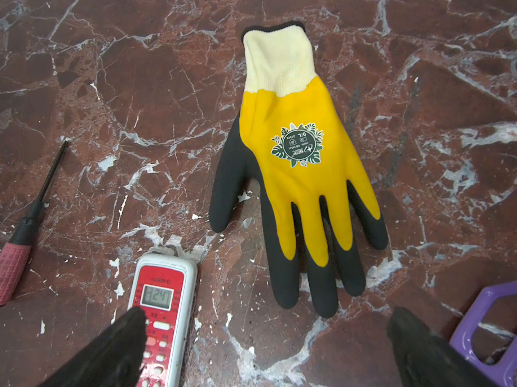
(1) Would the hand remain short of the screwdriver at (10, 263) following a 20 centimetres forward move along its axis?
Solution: nope
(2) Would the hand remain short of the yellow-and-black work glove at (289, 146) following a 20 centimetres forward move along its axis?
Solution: nope
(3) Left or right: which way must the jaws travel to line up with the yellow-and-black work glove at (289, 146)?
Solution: right
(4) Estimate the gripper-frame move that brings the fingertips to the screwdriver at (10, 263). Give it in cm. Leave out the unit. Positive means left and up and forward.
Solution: [+24.3, -8.6, +11.7]
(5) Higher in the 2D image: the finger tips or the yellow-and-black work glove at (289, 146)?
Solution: the yellow-and-black work glove at (289, 146)
